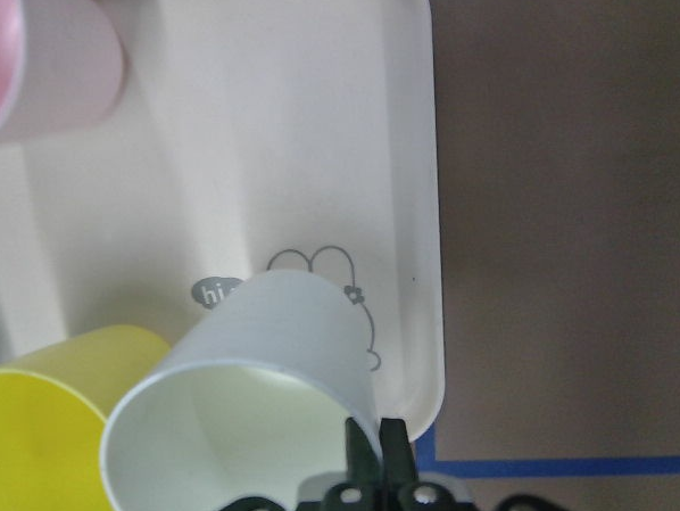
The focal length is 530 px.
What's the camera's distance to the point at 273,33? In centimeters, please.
approx. 24 cm
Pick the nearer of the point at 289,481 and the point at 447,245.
the point at 289,481
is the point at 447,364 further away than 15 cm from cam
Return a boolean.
true
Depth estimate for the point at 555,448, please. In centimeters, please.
approx. 27 cm
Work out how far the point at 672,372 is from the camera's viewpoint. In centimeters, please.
approx. 26 cm
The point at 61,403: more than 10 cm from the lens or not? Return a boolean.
true
